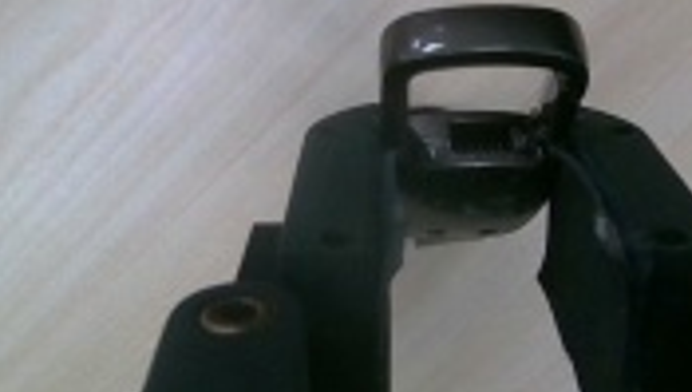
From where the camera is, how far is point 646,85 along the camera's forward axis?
0.775ft

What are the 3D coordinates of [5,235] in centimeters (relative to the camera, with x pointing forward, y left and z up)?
(23.9, 9.2, -1.0)

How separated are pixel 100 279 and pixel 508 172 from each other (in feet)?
0.53

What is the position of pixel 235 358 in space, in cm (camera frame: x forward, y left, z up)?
(6.8, 0.8, -1.2)

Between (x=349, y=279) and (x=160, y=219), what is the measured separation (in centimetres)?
17.0

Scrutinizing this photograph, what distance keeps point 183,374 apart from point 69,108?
7.20 inches

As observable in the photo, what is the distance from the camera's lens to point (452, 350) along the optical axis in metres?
0.25

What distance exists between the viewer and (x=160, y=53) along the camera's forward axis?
232mm

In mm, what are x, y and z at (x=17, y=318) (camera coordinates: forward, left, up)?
(243, 89, -33)

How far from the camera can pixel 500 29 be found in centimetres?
9.4

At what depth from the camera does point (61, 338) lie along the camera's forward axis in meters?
0.24

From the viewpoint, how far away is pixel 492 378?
0.25m

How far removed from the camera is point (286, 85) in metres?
0.23

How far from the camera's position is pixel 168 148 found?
236 mm

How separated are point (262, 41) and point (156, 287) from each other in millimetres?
74

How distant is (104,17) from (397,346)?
0.12 m

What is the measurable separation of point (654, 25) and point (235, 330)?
7.75 inches

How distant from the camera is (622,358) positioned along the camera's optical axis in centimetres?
7.8
